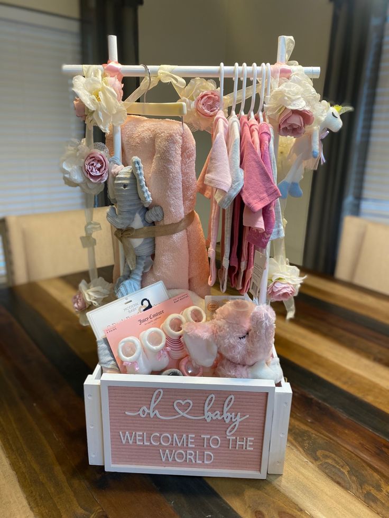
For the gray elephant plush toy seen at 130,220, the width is 11.3 centimetres.
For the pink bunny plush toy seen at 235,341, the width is 17.6 centimetres.
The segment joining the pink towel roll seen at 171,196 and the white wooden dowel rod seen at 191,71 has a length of 26.2 centimetres.
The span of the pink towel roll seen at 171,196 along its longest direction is 39.3 centimetres.
